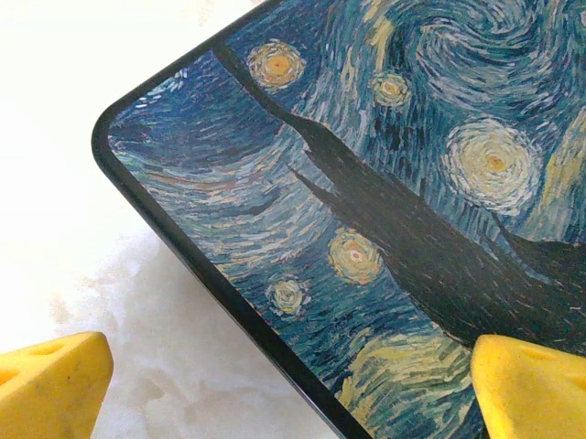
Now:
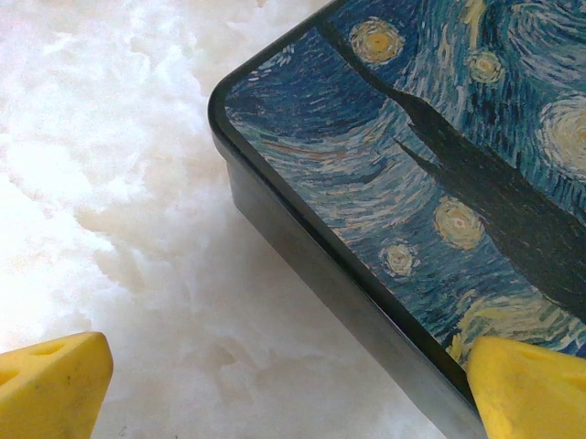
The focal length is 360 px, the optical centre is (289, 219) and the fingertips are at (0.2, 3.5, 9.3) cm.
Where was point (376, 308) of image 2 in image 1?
[261, 350]
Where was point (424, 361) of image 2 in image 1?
[313, 407]
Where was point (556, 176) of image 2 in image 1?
[462, 203]
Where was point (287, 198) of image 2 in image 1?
[169, 232]
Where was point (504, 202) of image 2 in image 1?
[405, 232]
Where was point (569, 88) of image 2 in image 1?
[478, 111]
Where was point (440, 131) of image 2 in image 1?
[339, 157]
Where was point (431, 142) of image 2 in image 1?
[329, 169]
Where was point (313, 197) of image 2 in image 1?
[197, 230]
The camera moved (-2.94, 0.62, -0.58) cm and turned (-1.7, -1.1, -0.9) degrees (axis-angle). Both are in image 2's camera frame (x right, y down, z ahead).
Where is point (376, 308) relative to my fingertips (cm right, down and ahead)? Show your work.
Match in image 1: (261, 350)
Lens distortion: small
Corrected for the turn = (261, 350) rotated by (1.7, 1.1, 0.9) degrees = (266, 337)
Parallax in x = 266 - 376 = -110 px
Pixels from centre = 266 - 289 = -23 px
Depth = (focal length × move right - pixels from centre × move ahead) / parallax = (360 × (-2.94) - (-23) × (-0.58)) / (-110) = (-1058.4 - 13.34) / (-110) = -1071.74 / (-110) = 9.7 cm
Right of the camera = (x - centre x) × depth / focal length = (376 - 289) × 9.7 / 360 = 2.3 cm
Down from the camera = (y - centre y) × depth / focal length = (308 - 219) × 9.7 / 360 = 2.4 cm
From the fingertips = (right, down, depth) - fingertips = (2.3, 2.4, 9.7) - (0.2, 3.5, 9.3) = (2.1, -1.1, 0.4) cm
Between the fingers? maybe
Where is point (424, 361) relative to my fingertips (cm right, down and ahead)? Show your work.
Match in image 1: (313, 407)
Lens distortion: small
Corrected for the turn = (313, 407) rotated by (1.7, 1.1, 0.9) degrees = (317, 394)
Parallax in x = 317 - 424 = -107 px
Pixels from centre = 317 - 289 = 28 px
Depth = (focal length × move right - pixels from centre × move ahead) / parallax = (360 × (-2.94) - 28 × (-0.58)) / (-107) = (-1058.4 - (-16.24)) / (-107) = -1042.16 / (-107) = 9.7 cm
Right of the camera = (x - centre x) × depth / focal length = (424 - 289) × 9.7 / 360 = 3.6 cm
Down from the camera = (y - centre y) × depth / focal length = (361 - 219) × 9.7 / 360 = 3.8 cm
From the fingertips = (right, down, depth) - fingertips = (3.6, 3.8, 9.7) - (0.2, 3.5, 9.3) = (3.4, 0.3, 0.4) cm
Between the fingers? maybe
